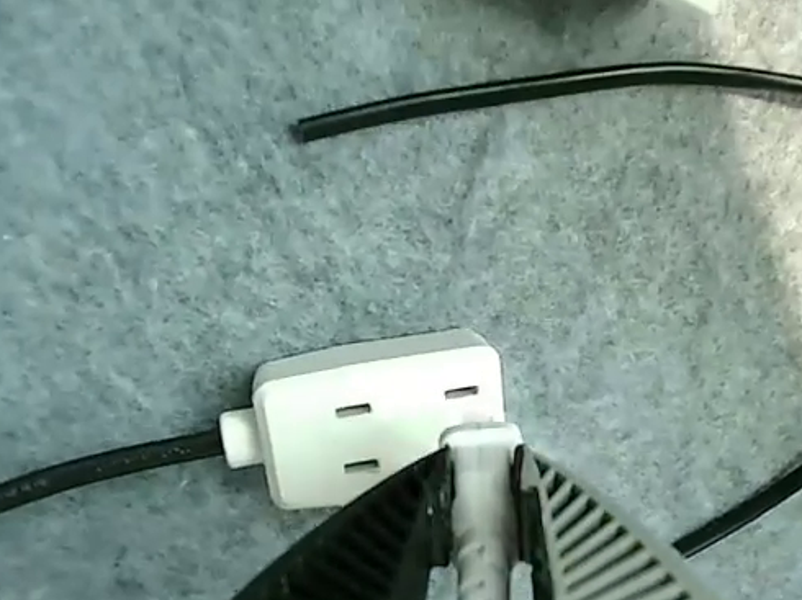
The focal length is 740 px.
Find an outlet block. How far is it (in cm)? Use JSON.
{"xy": [377, 416], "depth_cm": 14.8}
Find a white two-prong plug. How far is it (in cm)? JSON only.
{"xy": [480, 492], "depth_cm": 13.3}
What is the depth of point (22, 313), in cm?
13.9
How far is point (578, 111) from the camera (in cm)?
15.5
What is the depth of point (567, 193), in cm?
16.1
